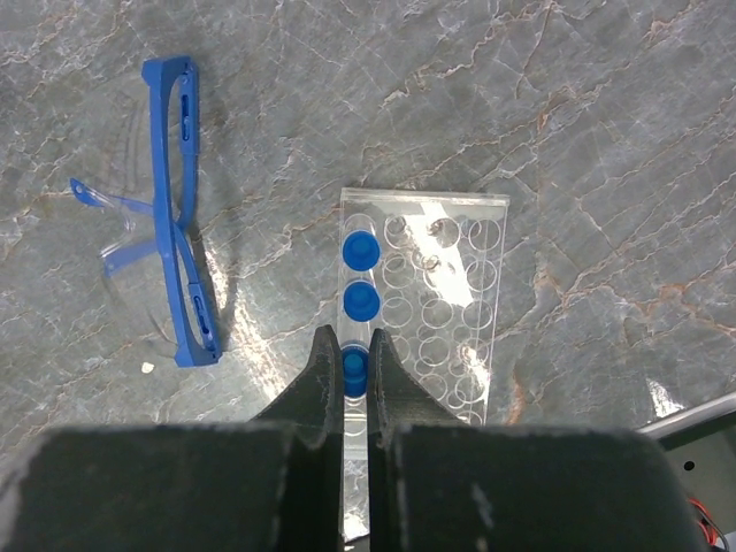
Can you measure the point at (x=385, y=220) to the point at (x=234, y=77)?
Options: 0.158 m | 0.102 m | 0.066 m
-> 0.102 m
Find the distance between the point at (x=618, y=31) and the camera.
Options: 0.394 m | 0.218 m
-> 0.218 m
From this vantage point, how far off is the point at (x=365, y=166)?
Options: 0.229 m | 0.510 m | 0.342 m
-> 0.229 m
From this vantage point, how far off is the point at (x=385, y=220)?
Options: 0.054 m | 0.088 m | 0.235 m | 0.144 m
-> 0.235 m
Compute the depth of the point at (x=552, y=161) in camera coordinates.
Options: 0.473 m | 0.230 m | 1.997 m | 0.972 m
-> 0.230 m
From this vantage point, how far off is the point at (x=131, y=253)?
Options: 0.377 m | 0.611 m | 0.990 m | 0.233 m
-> 0.233 m
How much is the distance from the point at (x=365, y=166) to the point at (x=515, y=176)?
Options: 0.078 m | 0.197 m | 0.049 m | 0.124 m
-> 0.078 m
